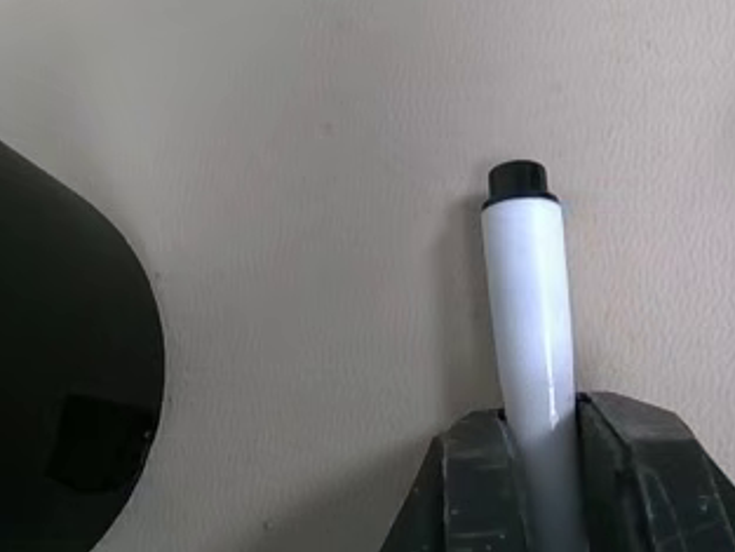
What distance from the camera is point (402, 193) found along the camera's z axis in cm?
12.0

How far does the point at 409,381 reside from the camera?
11.4 centimetres

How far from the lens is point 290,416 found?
0.386 ft

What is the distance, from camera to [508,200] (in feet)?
0.340

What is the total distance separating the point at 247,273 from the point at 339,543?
0.122ft

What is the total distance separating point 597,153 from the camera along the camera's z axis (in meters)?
0.114

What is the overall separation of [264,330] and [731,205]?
60 millimetres

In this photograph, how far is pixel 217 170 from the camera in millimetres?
130

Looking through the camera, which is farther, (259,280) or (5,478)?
(259,280)

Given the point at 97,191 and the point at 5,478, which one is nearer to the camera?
the point at 5,478

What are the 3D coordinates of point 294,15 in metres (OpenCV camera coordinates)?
(-0.010, -0.036, 0.132)

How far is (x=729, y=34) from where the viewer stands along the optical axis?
0.370 ft

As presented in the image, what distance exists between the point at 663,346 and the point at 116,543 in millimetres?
74

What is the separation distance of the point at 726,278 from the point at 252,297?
6.0 centimetres

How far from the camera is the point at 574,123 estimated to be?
0.116 meters

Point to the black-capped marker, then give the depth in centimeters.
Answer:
(527, 379), 9.6 centimeters

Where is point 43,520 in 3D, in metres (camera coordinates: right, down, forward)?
(-0.037, 0.028, 0.108)
